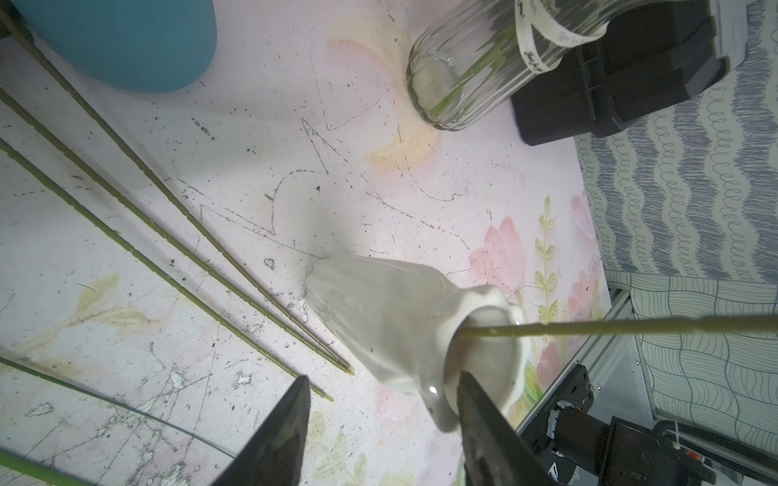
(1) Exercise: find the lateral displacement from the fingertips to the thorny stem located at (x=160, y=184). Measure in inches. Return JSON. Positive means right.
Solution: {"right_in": -6.2}
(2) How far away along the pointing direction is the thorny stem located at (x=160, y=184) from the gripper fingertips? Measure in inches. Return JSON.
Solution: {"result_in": 4.9}
